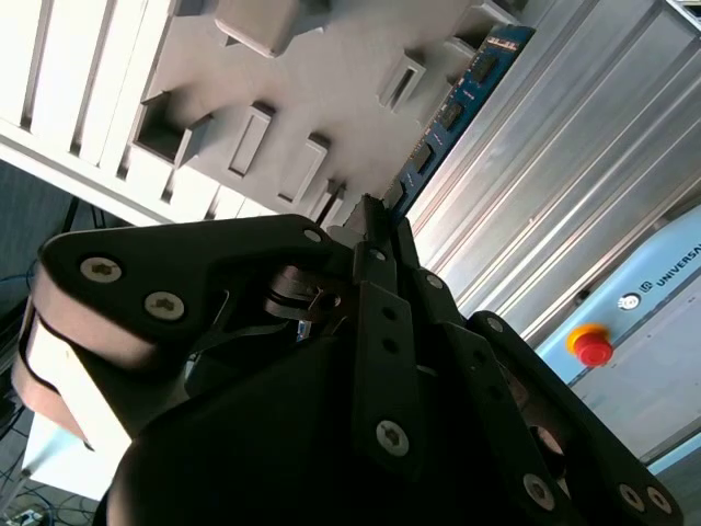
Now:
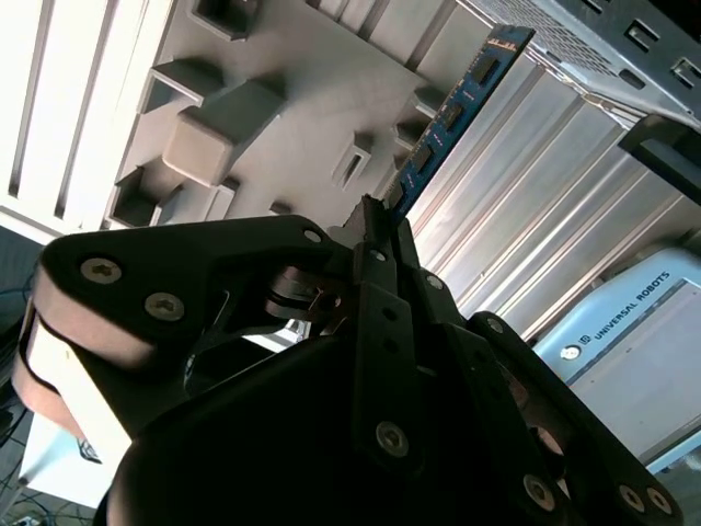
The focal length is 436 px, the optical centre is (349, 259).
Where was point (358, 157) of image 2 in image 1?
[411, 72]
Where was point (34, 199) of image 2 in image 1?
[48, 136]
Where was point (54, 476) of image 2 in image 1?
[57, 467]
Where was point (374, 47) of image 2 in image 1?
out of view
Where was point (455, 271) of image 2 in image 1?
[503, 214]
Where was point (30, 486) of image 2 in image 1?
[33, 477]
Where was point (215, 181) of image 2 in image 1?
[275, 47]
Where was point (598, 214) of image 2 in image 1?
[665, 146]
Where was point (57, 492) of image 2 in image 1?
[60, 485]
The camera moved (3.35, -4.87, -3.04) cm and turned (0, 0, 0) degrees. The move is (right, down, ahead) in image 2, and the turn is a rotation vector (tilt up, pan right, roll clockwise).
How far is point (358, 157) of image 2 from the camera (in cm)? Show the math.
In image 1: (411, 72)
Lens distortion: small
With the camera's turn undone = (411, 72) rotated by (0, 0, 0) degrees = (411, 72)
Parallax in y = 72 - 157 = -85 px
Pixels from centre = 72 - 259 = -187 px
Depth = (focal length * move down - pixels from centre * move ahead) / parallax = (436 * (-4.87) - (-187) * (-3.04)) / (-85) = (-2123.32 - 568.48) / (-85) = -2691.8 / (-85) = 31.7 cm
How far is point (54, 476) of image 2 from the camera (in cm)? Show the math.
In image 1: (57, 467)
Lens distortion: small
With the camera's turn undone = (57, 467) rotated by (0, 0, 0) degrees = (57, 467)
Parallax in y = 467 - 476 = -9 px, too small to triangulate
Depth by eye ≈ 170.1 cm
